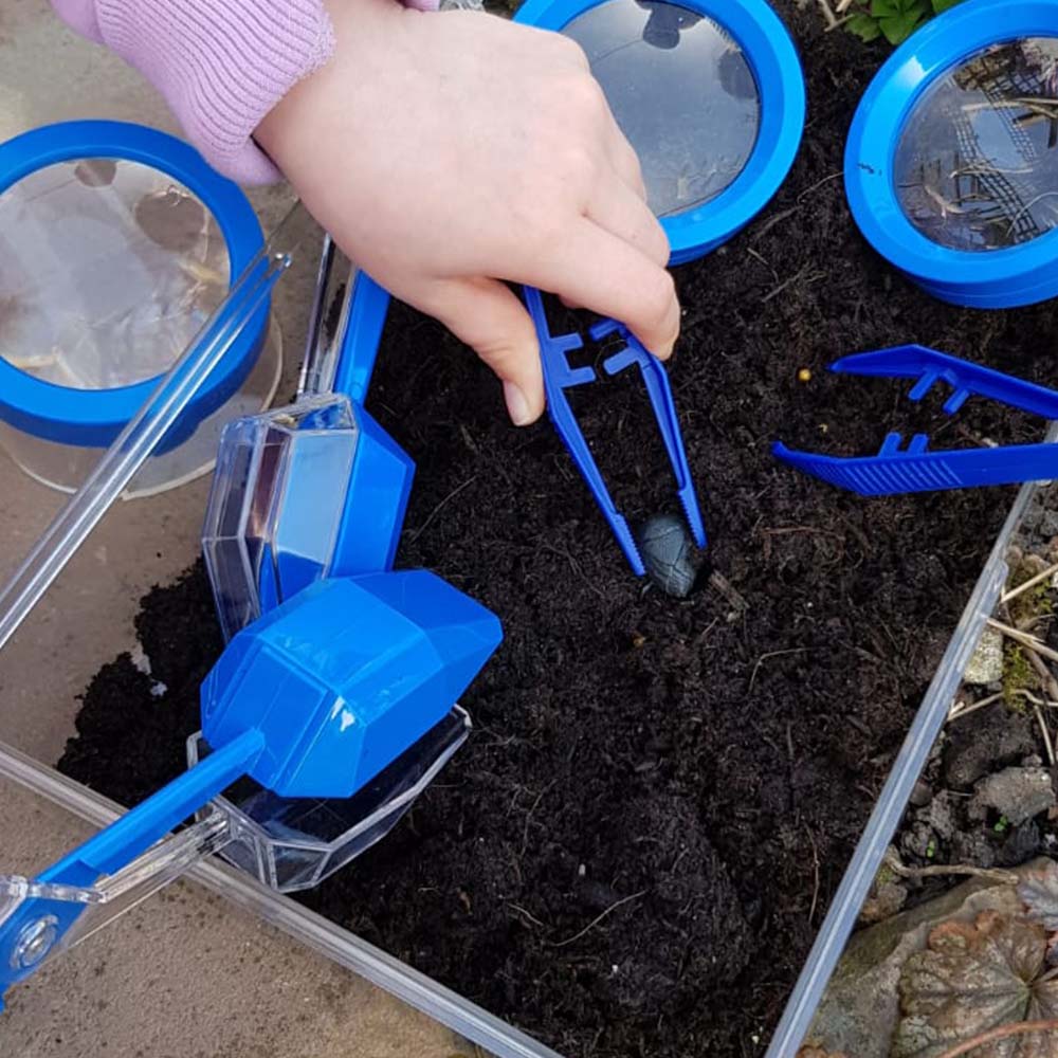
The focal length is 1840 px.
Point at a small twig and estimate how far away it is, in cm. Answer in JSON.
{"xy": [950, 871], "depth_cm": 52.9}
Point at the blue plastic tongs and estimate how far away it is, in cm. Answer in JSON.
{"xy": [573, 433], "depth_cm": 49.6}
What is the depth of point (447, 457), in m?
0.52
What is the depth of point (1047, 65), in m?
0.53
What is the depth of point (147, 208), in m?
0.54
